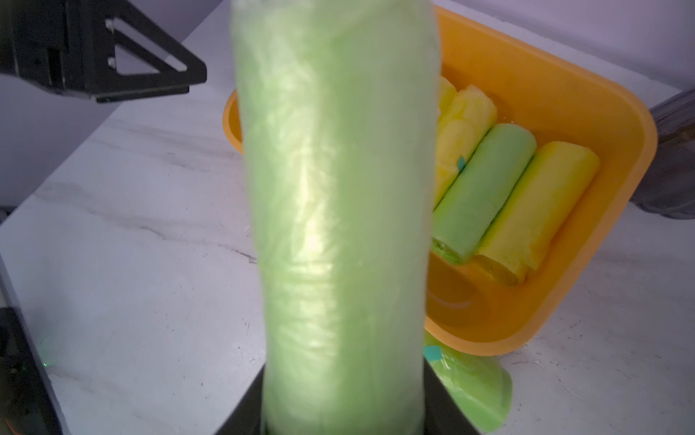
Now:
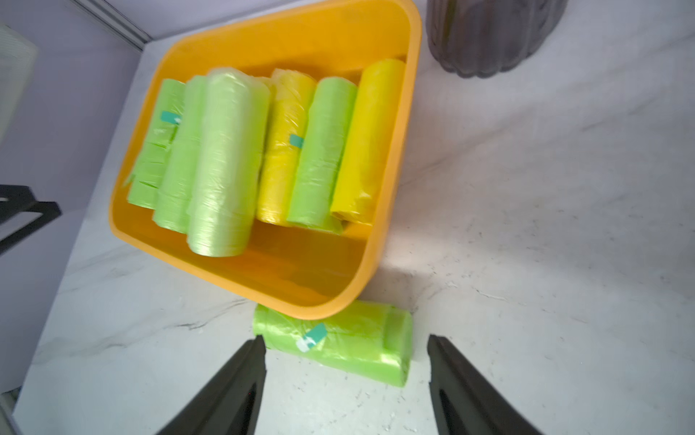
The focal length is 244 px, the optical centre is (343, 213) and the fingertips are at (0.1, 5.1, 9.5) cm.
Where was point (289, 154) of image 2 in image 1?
[451, 173]
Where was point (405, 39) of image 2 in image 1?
[614, 143]
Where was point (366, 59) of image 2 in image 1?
[546, 125]
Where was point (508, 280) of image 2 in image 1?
[590, 386]
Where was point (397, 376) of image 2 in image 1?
[492, 427]
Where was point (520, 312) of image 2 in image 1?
[590, 417]
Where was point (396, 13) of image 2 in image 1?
[622, 117]
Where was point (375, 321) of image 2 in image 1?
[493, 373]
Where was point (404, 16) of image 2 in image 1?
[640, 132]
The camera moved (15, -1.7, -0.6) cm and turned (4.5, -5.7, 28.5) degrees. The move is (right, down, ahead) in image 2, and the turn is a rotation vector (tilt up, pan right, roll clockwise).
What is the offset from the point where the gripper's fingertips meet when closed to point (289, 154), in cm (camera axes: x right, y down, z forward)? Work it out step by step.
Match in image 1: (451, 173)
Lens distortion: small
Corrected for the turn = (451, 173) rotated by (-4.5, 5.7, -28.5) degrees = (449, 137)
Shift in x = 449 − 289 = 160 px
Pixels from centre = 449 − 343 = 106 px
Depth = (focal length × move right − pixels from centre × move ahead) ÷ shift = (244 × 15 − 106 × (-0.6)) ÷ 160 = (3660 − (-63.6)) ÷ 160 = 3723.6 ÷ 160 = 23.3 cm
Right of the camera ≈ -5.1 cm
Down from the camera ≈ -5.2 cm
From the fingertips = (right, down, depth) − fingertips = (-5.1, -5.2, 23.3) − (0.1, 5.1, 9.5) = (-5.2, -10.3, 13.8) cm
Would the fingertips close on that exact spot? no
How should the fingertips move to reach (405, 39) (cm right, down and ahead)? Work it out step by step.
Match in image 1: (614, 143)
Lens distortion: small
Corrected for the turn = (614, 143) rotated by (-4.5, 5.7, -28.5) degrees = (591, 22)
Shift in x = 591 − 405 = 186 px
Pixels from centre = 591 − 343 = 248 px
Depth = (focal length × move right − pixels from centre × move ahead) ÷ shift = (244 × 15 − 248 × (-0.6)) ÷ 186 = (3660 − (-148.8)) ÷ 186 = 3808.8 ÷ 186 = 20.5 cm
Right of the camera ≈ 5.3 cm
Down from the camera ≈ -13.6 cm
From the fingertips = (right, down, depth) − fingertips = (5.3, -13.6, 20.5) − (0.1, 5.1, 9.5) = (5.2, -18.7, 11.0) cm
Would the fingertips close on that exact spot? no
